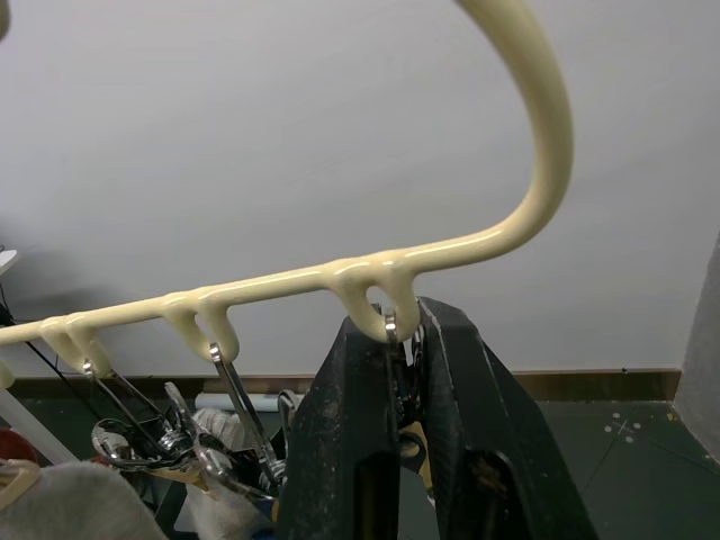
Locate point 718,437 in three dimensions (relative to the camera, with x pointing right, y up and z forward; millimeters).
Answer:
(685, -330, 829)

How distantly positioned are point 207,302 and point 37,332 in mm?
51

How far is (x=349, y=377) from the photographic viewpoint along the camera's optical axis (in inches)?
2.72

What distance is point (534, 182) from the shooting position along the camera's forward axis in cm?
7.2

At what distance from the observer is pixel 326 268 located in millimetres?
81

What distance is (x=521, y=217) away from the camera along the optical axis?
0.07 meters

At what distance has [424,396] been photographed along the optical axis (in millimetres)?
81

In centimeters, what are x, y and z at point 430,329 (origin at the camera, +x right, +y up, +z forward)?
(1.3, -1.2, 8.1)

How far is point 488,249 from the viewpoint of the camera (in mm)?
73

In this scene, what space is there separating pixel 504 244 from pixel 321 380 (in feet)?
0.12

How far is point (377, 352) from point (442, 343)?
11mm

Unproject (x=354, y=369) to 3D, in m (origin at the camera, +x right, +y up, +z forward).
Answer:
(-0.001, -0.017, 0.070)

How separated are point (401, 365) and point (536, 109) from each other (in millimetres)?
51

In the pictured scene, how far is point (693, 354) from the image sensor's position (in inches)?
33.41

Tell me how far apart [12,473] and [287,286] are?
173 millimetres

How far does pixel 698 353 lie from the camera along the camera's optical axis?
2.747 feet

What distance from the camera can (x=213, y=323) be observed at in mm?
90

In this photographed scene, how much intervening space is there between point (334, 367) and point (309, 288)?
0.055ft
